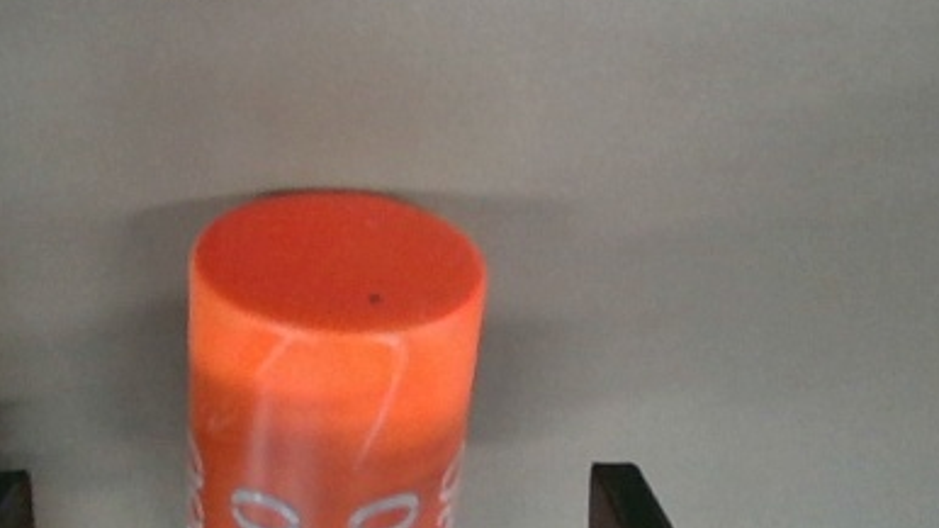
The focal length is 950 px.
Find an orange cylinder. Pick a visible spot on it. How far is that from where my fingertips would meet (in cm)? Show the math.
Where the fingertips would meet: pixel (318, 486), depth: about 16.4 cm
Orange cylinder: pixel (334, 300), depth: about 13.5 cm
Ahead = object depth - fingertip depth = 13.5 - 16.4 = -2.9 cm
Right of the fingertips: about 0.4 cm
Down from the fingertips: about -3.8 cm
Distance = sqrt(ahead^2 + right^2 + down^2) = sqrt((-2.9)^2 + 0.4^2 + (-3.8)^2) = 4.8 cm
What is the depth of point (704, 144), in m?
0.17
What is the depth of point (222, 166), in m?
0.16
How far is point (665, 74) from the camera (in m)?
0.16
